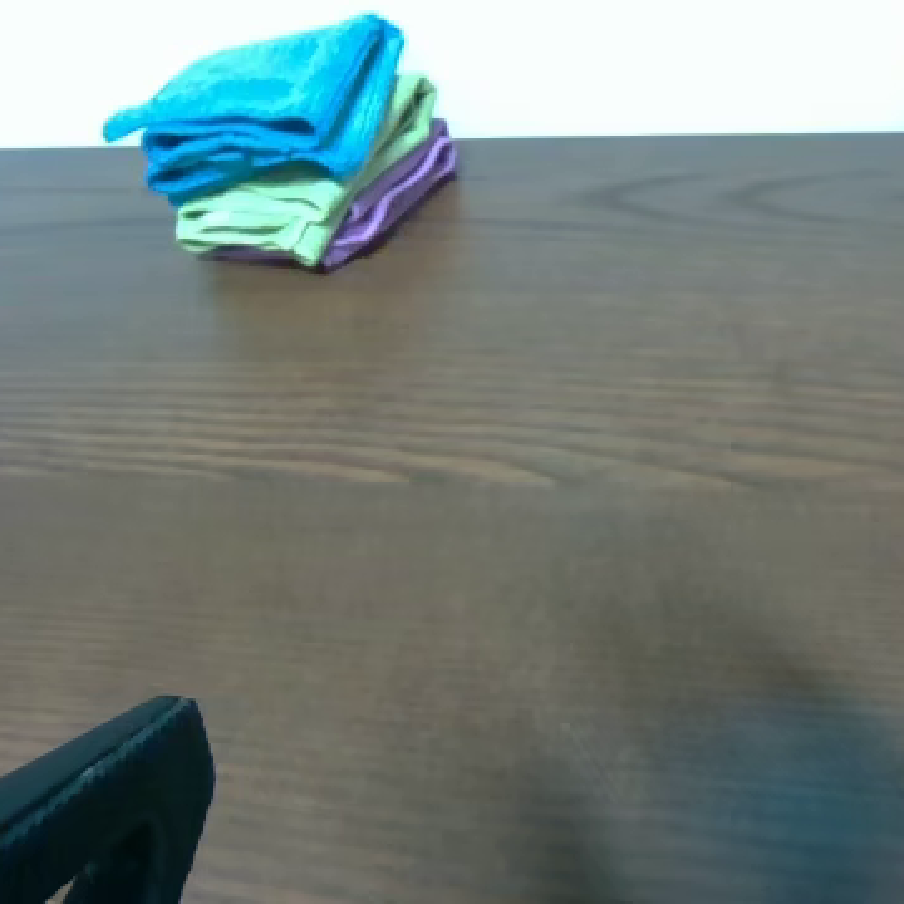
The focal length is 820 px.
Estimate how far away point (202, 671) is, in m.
0.270
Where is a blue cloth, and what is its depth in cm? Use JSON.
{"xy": [272, 104], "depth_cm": 40.8}
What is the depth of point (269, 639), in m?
0.279
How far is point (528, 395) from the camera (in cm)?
37.1
